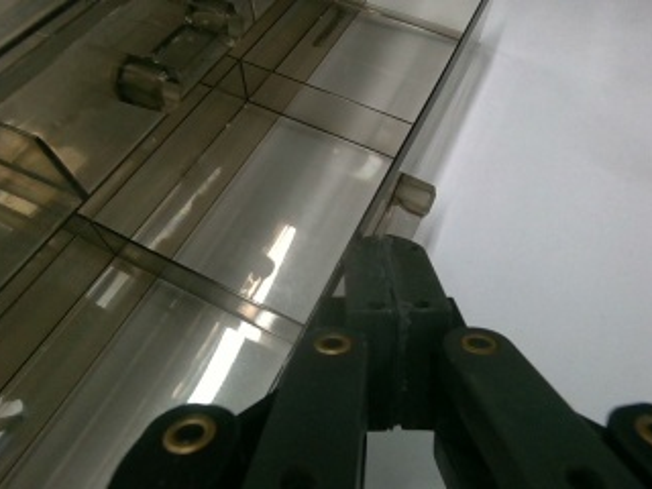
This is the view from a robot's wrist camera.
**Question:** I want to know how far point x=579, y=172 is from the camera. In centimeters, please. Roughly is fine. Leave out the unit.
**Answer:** 15

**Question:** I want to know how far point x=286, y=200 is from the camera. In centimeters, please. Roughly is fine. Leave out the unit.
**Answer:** 14

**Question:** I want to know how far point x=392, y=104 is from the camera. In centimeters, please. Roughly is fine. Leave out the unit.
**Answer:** 17

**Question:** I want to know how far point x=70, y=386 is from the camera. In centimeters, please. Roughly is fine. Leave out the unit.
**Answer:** 10

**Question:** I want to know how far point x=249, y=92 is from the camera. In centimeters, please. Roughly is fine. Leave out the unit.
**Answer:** 17

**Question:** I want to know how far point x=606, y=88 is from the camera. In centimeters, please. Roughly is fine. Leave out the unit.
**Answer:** 17

